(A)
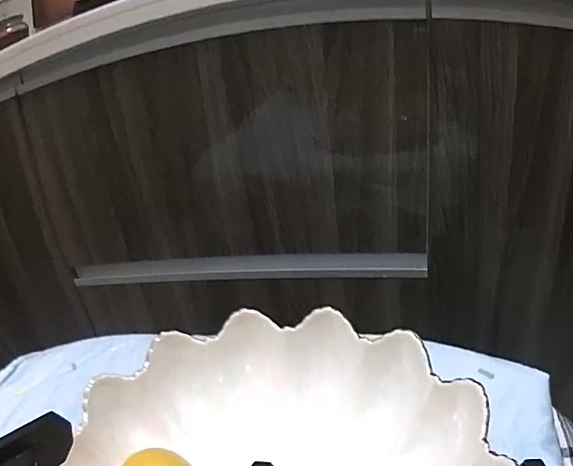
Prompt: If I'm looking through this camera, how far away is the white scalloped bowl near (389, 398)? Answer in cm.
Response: Roughly 28.8 cm

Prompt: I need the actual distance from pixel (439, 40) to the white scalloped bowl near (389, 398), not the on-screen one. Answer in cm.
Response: Roughly 39.9 cm

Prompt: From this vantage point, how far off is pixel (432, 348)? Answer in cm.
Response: Roughly 36.9 cm

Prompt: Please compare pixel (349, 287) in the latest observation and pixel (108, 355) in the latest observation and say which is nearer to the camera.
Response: Pixel (108, 355) in the latest observation

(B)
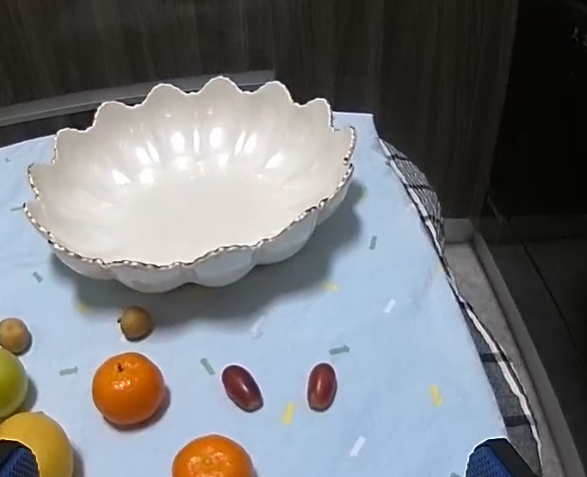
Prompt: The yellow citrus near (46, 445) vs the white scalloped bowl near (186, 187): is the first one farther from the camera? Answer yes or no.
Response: No

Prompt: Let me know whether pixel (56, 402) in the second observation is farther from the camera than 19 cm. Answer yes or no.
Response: Yes

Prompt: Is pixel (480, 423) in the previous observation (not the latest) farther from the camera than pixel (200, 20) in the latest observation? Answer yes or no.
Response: No

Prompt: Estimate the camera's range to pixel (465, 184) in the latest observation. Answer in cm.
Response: Roughly 103.2 cm

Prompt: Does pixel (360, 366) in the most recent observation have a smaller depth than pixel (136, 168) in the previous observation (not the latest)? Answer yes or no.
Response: Yes

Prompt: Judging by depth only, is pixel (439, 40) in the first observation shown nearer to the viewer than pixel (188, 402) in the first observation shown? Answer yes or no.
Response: No

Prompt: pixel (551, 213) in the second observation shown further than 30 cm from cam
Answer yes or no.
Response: Yes

